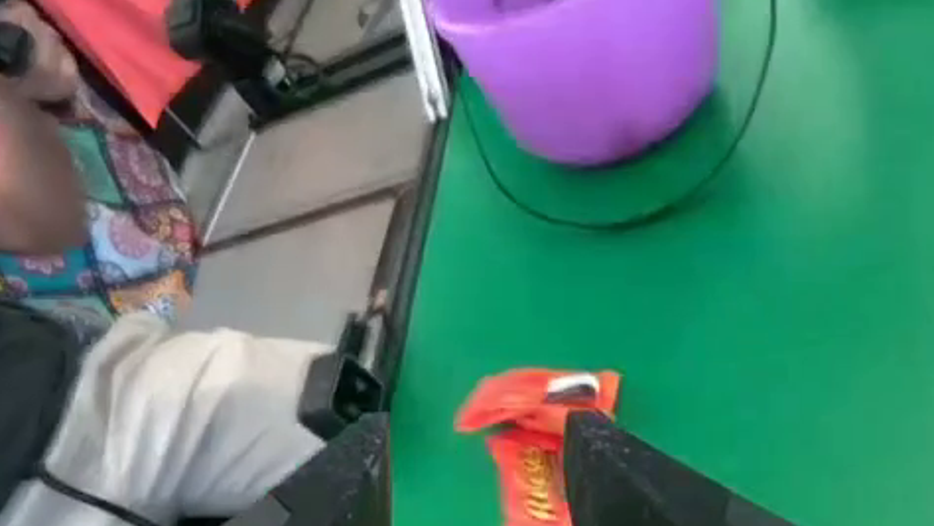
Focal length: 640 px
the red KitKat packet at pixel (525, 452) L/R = Right.
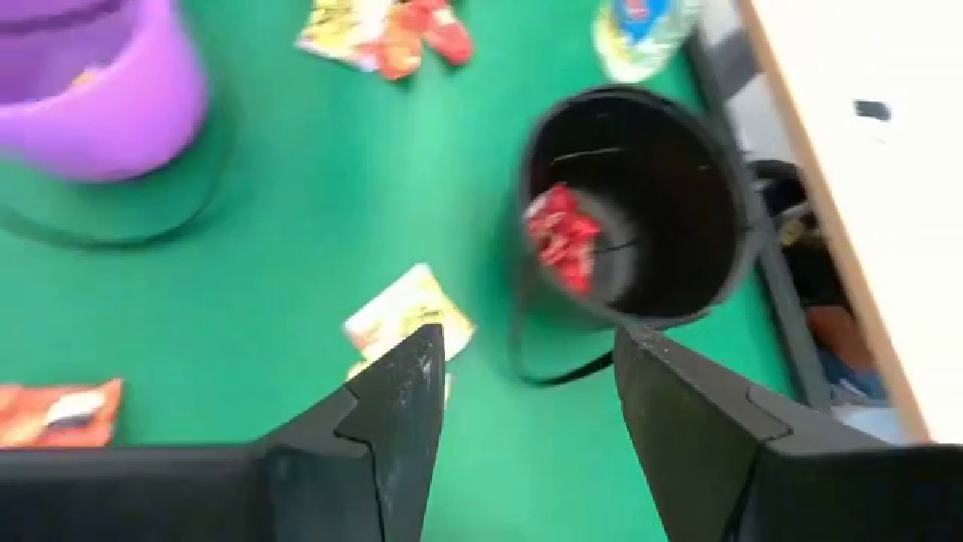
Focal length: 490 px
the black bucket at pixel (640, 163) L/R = Right.
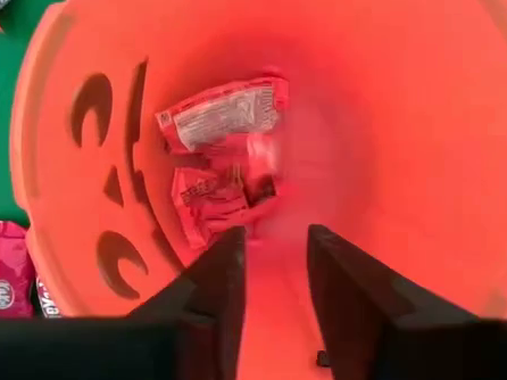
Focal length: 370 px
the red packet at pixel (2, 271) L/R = Left.
